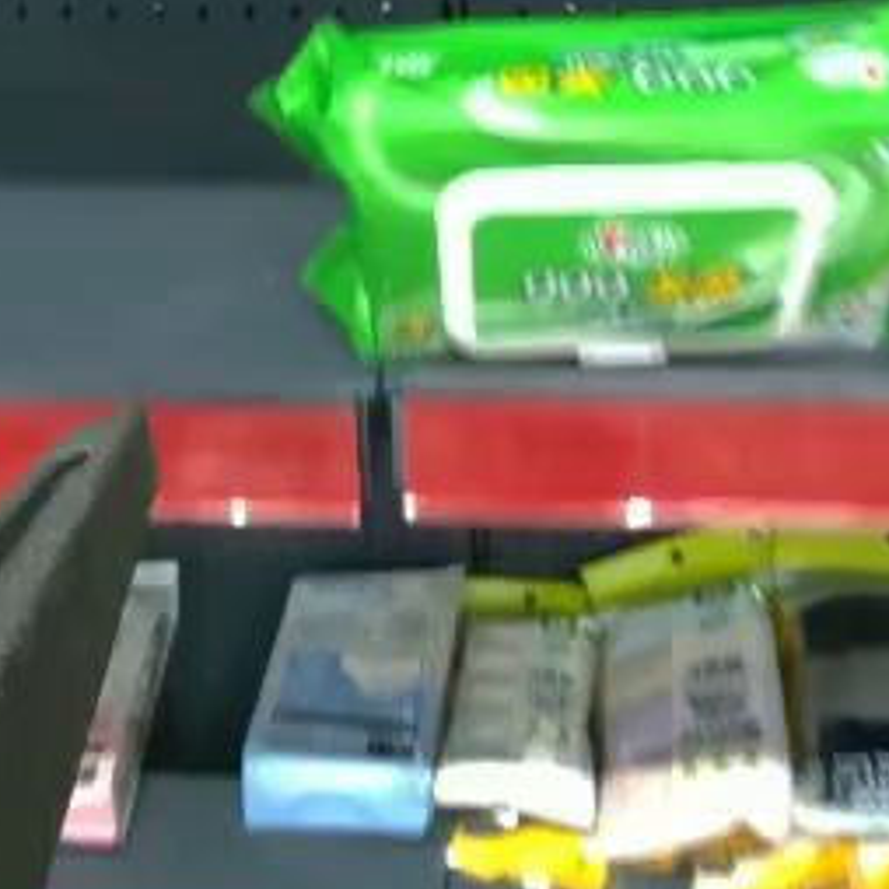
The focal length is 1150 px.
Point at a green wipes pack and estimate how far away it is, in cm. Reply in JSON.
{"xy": [649, 183], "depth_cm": 32.8}
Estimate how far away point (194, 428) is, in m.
0.400
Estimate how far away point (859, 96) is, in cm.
32.2
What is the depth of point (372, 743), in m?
0.739
